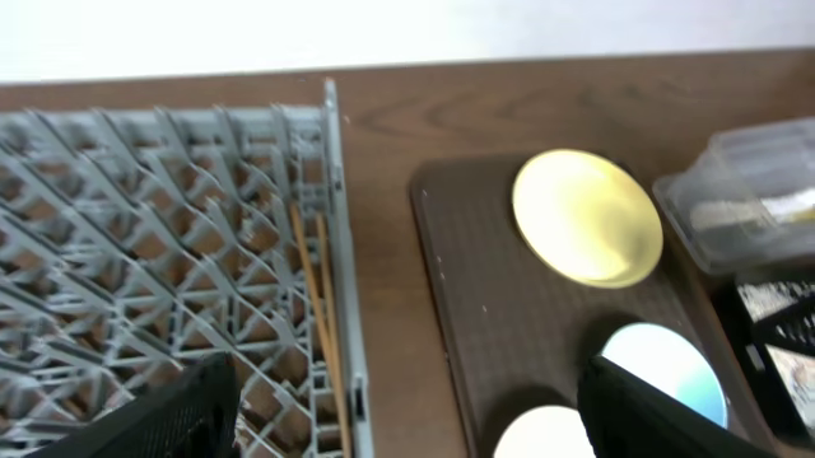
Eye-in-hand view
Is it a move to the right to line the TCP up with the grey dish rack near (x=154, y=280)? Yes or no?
no
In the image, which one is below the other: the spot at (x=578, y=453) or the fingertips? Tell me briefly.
In the image, the spot at (x=578, y=453) is below the fingertips.
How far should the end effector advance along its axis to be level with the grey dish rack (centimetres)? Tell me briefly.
24.9 centimeters in the pointing direction.
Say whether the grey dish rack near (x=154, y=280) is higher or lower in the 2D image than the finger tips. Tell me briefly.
The grey dish rack near (x=154, y=280) is higher in the 2D image.
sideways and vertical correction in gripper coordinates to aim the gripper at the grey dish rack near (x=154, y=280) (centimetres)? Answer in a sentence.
Go 23.7 centimeters left and 13.7 centimeters down.
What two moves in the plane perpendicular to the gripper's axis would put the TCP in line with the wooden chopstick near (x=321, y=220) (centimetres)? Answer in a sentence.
Go 9.6 centimeters left and 11.5 centimeters down.
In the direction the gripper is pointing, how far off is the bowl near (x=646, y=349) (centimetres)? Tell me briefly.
24.3 centimeters forward.
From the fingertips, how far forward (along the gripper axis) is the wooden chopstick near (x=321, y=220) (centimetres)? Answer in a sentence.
The wooden chopstick near (x=321, y=220) is 33.2 centimeters ahead.
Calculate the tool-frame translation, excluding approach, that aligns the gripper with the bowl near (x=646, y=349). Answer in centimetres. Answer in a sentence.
Move 23.4 centimeters right and 21.4 centimeters down.
